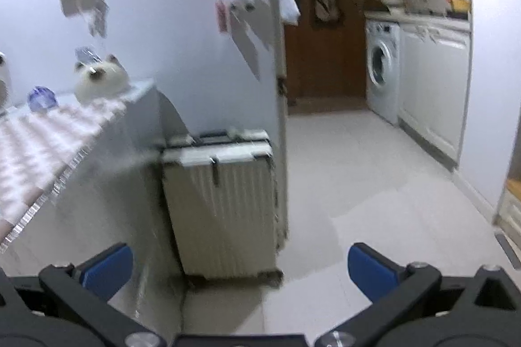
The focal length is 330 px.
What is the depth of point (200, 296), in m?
1.168
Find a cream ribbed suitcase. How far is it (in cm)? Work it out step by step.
Location: (219, 184)
Edges: (170, 213), (275, 206)
Span in the image = sqrt((275 - 170)^2 + (213 - 206)^2) = 105 px
Actual span ≈ 33.8 cm
Distance = focal length * actual span / span in the image = 330 * 33.8 / 105 = 106.2 cm
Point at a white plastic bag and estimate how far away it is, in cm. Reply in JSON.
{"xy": [294, 11], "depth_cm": 242.5}
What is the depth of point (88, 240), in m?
0.511
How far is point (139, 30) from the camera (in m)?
1.022
